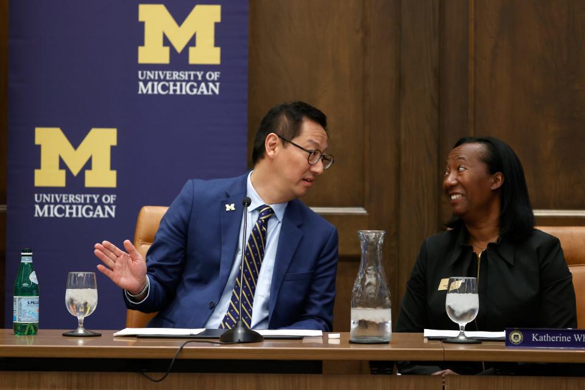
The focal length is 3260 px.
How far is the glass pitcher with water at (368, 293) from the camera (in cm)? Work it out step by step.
Edge pixels: (371, 230), (370, 343)
Physical span across the line of sight ≈ 28.7 cm
Span in pixels = √((371 − 370)² + (343 − 230)²) = 113 px
Distance from the camera = focal length × physical span ÷ span in pixels = 3260 × 28.7 ÷ 113 = 828.0 cm
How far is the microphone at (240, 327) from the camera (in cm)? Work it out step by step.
Edge pixels: (245, 197), (259, 341)
Physical span across the line of sight ≈ 36.5 cm
Span in pixels = √((259 − 245)² + (341 − 197)²) = 145 px
Distance from the camera = focal length × physical span ÷ span in pixels = 3260 × 36.5 ÷ 145 = 820.6 cm
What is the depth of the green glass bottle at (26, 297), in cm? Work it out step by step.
Edge pixels: (26, 249), (25, 335)
Physical span across the line of sight ≈ 22.3 cm
Span in pixels = √((26 − 25)² + (335 − 249)²) = 86 px
Distance from the camera = focal length × physical span ÷ span in pixels = 3260 × 22.3 ÷ 86 = 845.3 cm
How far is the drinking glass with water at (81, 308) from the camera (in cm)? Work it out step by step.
Edge pixels: (82, 271), (81, 336)
Physical span across the line of sight ≈ 16.8 cm
Span in pixels = √((82 − 81)² + (336 − 271)²) = 65 px
Distance from the camera = focal length × physical span ÷ span in pixels = 3260 × 16.8 ÷ 65 = 842.6 cm
